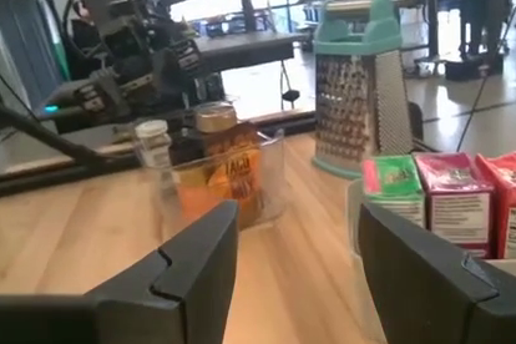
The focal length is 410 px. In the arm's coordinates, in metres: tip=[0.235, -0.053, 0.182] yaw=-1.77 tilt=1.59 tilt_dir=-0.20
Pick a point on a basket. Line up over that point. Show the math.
Basket: pixel (181, 207)
Spot straight below the gripper: below the image
Gap right in the image ≈ -0.137 m
Gap up in the image ≈ 0.333 m
Image right, in the arm's axes = (cos(yaw), sin(yaw)) = (cos(-1.77), sin(-1.77)) = (-0.198, -0.980)
Image up, in the arm's axes = (-sin(yaw), cos(yaw)) = (0.980, -0.198)
Move = gap right · image right + gap up · image up = -0.137 · (-0.198, -0.980) + 0.333 · (0.980, -0.198) = (0.353, 0.068) m
Goal = tip + move = (0.235, -0.053) + (0.353, 0.068) = (0.588, 0.015) m
Length of the move = √(0.353² + 0.068²) = 0.359 m
Already lined up (within 0.02 m)? 0.359 ≥ 0.02, so no
